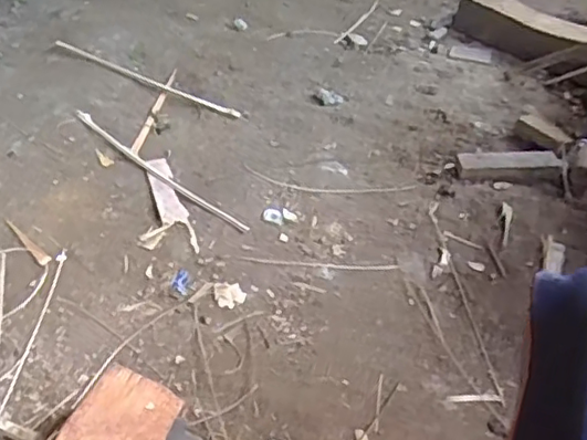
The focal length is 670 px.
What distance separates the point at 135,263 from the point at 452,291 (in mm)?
513

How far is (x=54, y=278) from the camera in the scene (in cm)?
101.8

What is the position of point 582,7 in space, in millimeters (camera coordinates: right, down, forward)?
(875, -651, 2090)

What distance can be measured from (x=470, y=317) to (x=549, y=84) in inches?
35.17

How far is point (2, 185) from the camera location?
46.07 inches

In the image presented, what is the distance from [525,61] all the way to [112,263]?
1.24 metres

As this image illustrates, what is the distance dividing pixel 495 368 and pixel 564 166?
57.8 cm

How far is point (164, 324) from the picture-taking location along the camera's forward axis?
96.9 centimetres

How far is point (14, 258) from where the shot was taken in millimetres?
1041

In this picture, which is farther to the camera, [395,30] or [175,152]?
[395,30]

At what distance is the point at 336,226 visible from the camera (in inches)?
46.66

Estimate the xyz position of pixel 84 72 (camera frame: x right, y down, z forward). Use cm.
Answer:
(-47.3, -33.3, 145.4)

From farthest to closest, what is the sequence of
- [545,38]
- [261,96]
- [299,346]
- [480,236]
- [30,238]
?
[545,38]
[261,96]
[480,236]
[30,238]
[299,346]

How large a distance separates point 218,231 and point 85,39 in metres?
0.71

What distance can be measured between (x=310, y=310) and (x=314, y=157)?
41.1cm

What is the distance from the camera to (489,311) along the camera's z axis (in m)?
1.09

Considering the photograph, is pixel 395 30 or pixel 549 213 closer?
pixel 549 213

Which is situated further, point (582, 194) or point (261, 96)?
point (261, 96)

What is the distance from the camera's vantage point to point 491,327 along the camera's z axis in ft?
3.50

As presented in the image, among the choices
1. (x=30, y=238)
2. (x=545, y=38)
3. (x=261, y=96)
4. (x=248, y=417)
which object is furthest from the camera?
(x=545, y=38)

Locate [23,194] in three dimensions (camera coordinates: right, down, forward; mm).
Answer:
(-486, -45, 1159)

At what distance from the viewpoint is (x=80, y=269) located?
1.04m

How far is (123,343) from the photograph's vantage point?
928 mm
